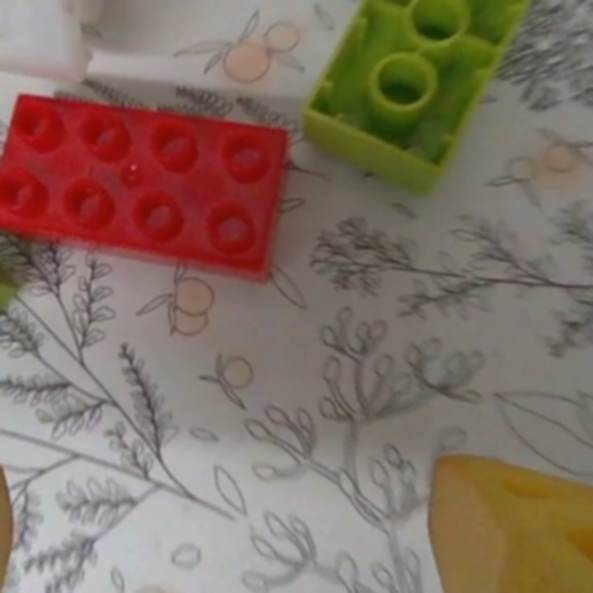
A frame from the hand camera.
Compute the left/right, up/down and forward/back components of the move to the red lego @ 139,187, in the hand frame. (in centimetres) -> 1.6 cm left, 1.8 cm up, 7.0 cm forward
